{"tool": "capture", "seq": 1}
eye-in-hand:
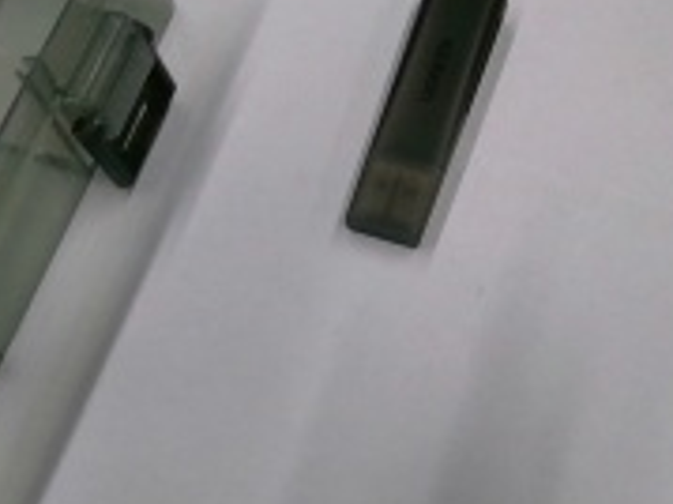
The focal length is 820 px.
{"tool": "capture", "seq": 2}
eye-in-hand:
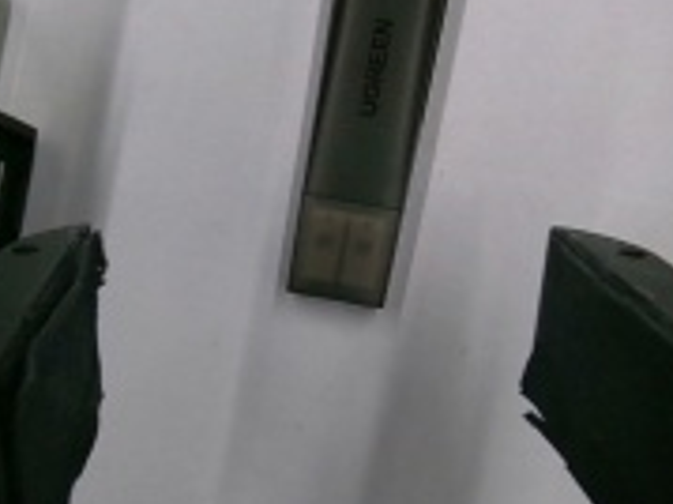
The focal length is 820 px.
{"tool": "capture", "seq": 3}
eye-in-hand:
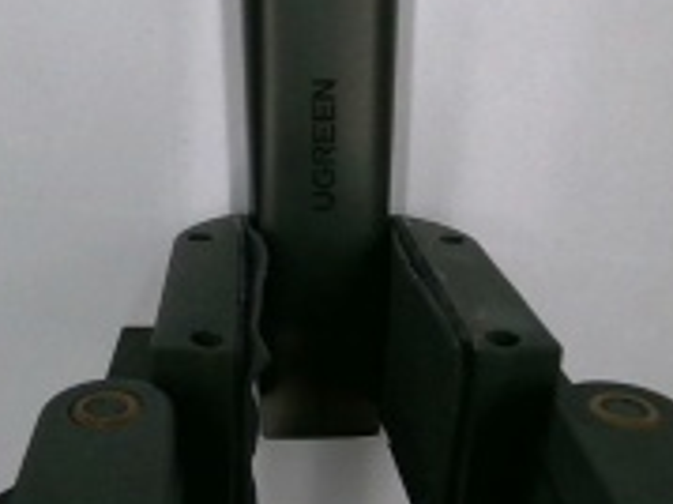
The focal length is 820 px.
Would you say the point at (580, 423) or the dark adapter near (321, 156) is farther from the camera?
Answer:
In terms of distance to the camera, between the point at (580, 423) and the dark adapter near (321, 156) the larger belongs to the dark adapter near (321, 156).
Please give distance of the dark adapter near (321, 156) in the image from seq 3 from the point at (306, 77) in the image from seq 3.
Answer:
The 3D distance between the dark adapter near (321, 156) in the image from seq 3 and the point at (306, 77) in the image from seq 3 comes to 9 mm.
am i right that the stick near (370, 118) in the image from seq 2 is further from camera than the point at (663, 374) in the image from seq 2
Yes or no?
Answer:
yes
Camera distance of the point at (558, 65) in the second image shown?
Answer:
The camera is separated from the point at (558, 65) in the second image shown by 138 mm.
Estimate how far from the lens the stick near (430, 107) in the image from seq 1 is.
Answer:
The z-distance from the camera to the stick near (430, 107) in the image from seq 1 is 174 mm.
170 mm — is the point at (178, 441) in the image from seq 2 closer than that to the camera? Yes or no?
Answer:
yes
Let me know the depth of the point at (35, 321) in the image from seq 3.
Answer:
The camera is separated from the point at (35, 321) in the image from seq 3 by 103 mm.
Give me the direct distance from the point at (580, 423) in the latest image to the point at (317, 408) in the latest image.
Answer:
The estimated distance from the point at (317, 408) in the latest image to the point at (580, 423) in the latest image is 34 mm.
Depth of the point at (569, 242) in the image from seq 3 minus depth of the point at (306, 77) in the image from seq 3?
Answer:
Along the optical axis, the point at (569, 242) in the image from seq 3 lies beyond the point at (306, 77) in the image from seq 3 by 23 mm.
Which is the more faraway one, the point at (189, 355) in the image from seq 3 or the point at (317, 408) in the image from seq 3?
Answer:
Comparing the point at (189, 355) in the image from seq 3 with the point at (317, 408) in the image from seq 3, the object at greater depth is the point at (317, 408) in the image from seq 3.
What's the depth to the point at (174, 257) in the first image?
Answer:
The z-distance from the camera to the point at (174, 257) in the first image is 170 mm.
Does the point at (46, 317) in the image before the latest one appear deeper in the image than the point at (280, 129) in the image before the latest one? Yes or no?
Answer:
no
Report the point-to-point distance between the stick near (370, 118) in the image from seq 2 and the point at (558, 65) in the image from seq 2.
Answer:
The distance separating the stick near (370, 118) in the image from seq 2 and the point at (558, 65) in the image from seq 2 is roughly 33 mm.
